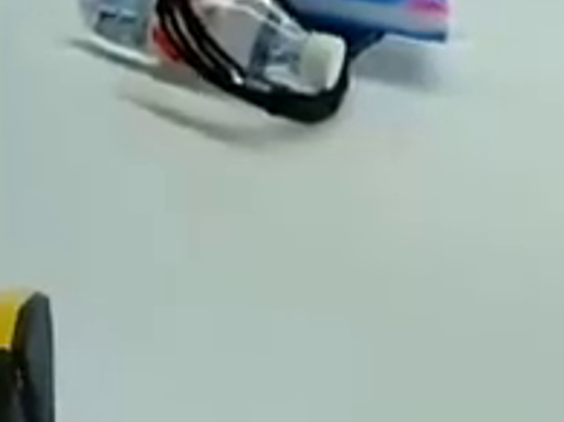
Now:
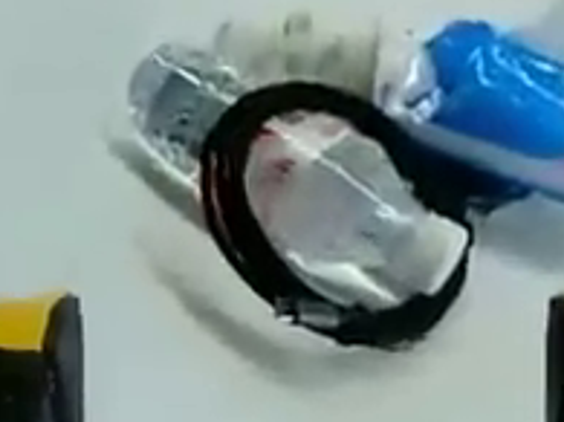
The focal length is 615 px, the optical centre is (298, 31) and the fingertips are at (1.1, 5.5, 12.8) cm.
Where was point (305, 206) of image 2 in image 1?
[231, 31]
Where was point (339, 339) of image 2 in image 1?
[269, 109]
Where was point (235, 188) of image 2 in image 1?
[185, 17]
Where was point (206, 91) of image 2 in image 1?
out of view
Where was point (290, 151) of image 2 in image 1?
[213, 2]
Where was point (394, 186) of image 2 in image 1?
[288, 23]
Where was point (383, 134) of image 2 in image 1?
out of view
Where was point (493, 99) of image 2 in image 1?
out of view
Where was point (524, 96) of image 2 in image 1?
out of view
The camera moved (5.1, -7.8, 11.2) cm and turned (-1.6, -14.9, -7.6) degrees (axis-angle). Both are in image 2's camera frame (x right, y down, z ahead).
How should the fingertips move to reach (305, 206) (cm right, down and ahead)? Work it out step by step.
In image 1: (231, 31)
Lens distortion: small
Corrected for the turn = (231, 31) rotated by (1.6, 14.9, 7.6) degrees = (393, 16)
Disparity in y = 16 - 206 = -190 px
Pixels from centre = 16 - 31 = -15 px
Depth = (focal length × move down - pixels from centre × move ahead) / disparity = (615 × (-7.8) - (-15) × 11.2) / (-190) = (-4797 - (-168)) / (-190) = -4629 / (-190) = 24.4 cm
Right of the camera ≈ 0.3 cm
Down from the camera ≈ 7.2 cm
Offset = (right, down, depth) - fingertips = (0.3, 7.2, 24.4) - (1.1, 5.5, 12.8) = (-0.8, 1.7, 11.6) cm
If I closed now, would that point be between the fingertips? no
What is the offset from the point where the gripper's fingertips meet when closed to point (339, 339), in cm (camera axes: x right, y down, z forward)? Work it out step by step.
In image 1: (269, 109)
Lens distortion: too large to triangulate
Depth ≈ 20.7 cm
Right of the camera ≈ 1.5 cm
Down from the camera ≈ 11.4 cm
Offset = (right, down, depth) - fingertips = (1.5, 11.4, 20.7) - (1.1, 5.5, 12.8) = (0.4, 5.9, 7.9) cm
If I closed now, would that point be between the fingertips? no
